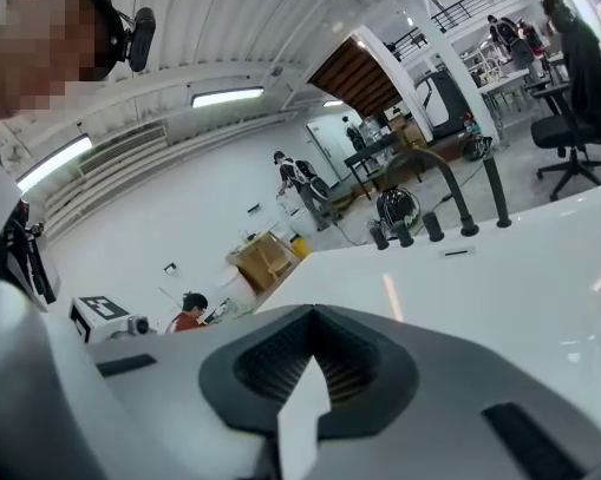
**What's the z-distance of the spot at <182, 268> from the camera?**
2.37 m.

**Estimate the distance between the camera and the spot at <415, 94>.**
1.90 m.

**What is the Euclidean distance between the spot at <242, 229> and the spot at <191, 146>?**
1.51 m.

